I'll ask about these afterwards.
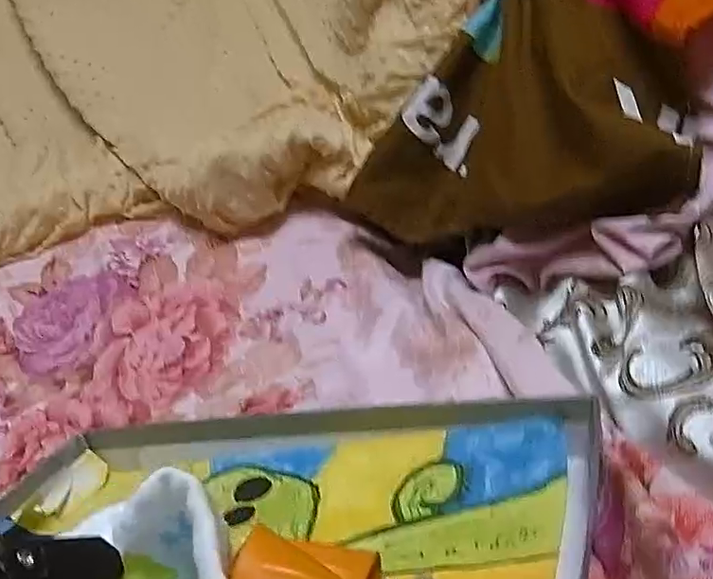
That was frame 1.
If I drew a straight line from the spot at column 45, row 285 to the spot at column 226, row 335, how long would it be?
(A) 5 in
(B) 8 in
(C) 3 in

(B) 8 in

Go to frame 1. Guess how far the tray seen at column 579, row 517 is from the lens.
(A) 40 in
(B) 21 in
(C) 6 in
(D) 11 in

(D) 11 in

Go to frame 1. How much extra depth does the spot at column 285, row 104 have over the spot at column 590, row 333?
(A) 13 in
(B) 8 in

(A) 13 in

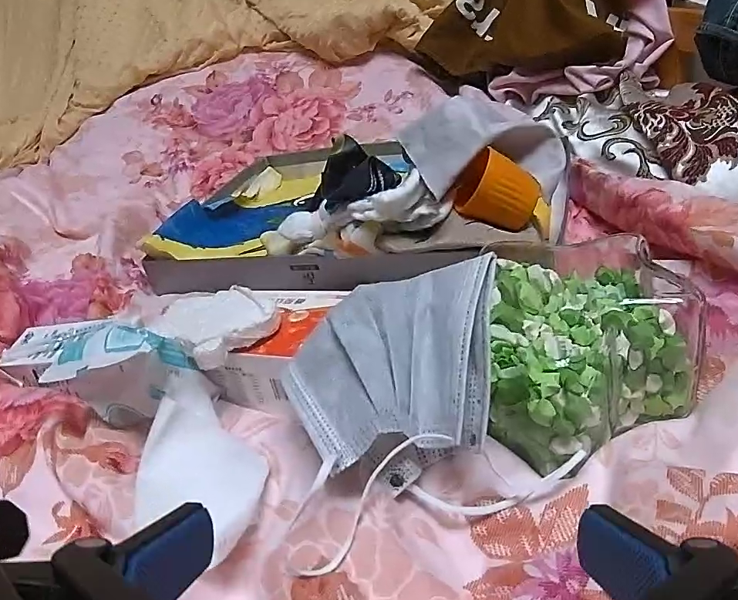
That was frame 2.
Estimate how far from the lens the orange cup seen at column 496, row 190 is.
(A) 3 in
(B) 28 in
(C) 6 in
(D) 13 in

(D) 13 in

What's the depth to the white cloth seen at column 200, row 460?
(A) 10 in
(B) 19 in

(A) 10 in

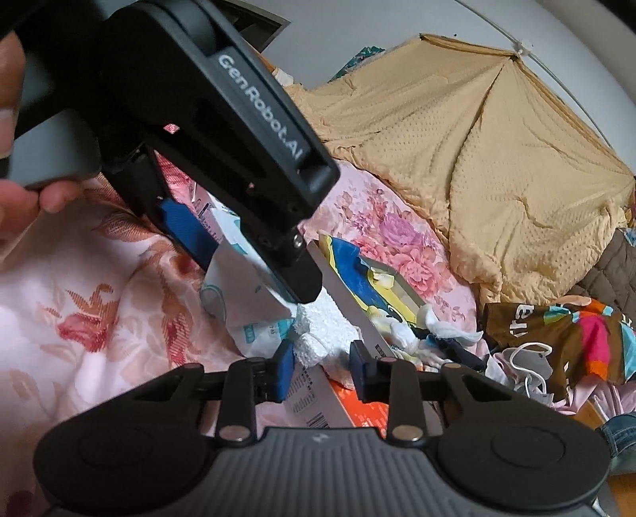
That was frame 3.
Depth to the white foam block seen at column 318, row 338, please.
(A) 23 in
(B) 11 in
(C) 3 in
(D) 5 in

(D) 5 in

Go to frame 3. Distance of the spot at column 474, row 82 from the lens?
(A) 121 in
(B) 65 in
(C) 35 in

(C) 35 in

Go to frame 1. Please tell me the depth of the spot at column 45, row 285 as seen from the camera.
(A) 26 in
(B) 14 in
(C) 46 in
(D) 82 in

(A) 26 in

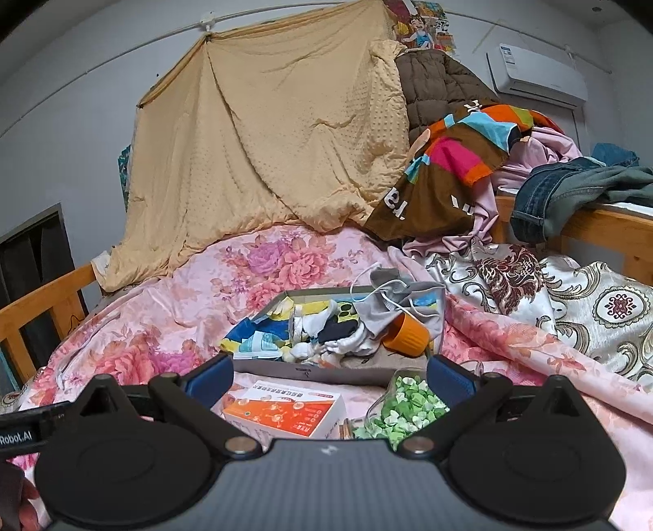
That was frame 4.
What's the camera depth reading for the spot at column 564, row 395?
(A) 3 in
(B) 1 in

(A) 3 in

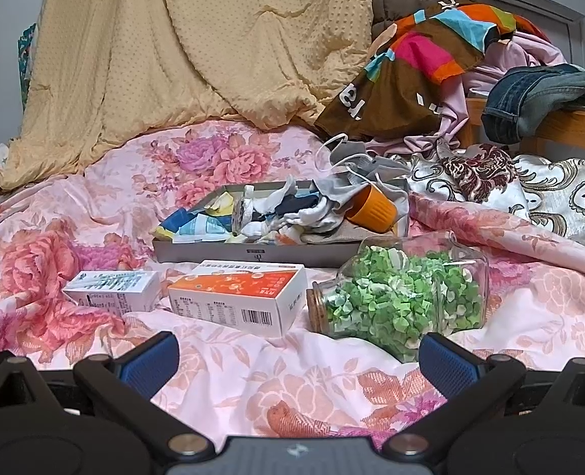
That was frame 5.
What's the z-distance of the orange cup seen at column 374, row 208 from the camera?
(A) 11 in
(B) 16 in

(B) 16 in

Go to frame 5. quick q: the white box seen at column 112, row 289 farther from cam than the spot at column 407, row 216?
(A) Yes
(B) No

(B) No

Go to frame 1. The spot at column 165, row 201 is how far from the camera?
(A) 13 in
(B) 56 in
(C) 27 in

(C) 27 in

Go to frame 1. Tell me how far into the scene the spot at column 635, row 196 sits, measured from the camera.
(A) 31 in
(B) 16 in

(B) 16 in

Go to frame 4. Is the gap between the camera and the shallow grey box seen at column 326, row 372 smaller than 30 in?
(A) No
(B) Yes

(B) Yes

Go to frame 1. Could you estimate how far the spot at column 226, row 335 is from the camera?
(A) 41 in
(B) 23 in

(B) 23 in

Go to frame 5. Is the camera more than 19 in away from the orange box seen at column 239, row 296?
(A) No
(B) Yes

(A) No

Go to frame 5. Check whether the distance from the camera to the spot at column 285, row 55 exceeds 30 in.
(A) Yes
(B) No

(A) Yes

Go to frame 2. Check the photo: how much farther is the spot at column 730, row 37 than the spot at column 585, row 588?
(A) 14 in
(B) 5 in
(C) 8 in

(C) 8 in

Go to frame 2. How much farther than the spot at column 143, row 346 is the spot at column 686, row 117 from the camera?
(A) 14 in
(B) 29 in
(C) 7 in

(C) 7 in

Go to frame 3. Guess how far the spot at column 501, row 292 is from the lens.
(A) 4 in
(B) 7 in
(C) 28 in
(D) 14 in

(C) 28 in

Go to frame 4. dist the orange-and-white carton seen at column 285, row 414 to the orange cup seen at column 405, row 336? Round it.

6 in

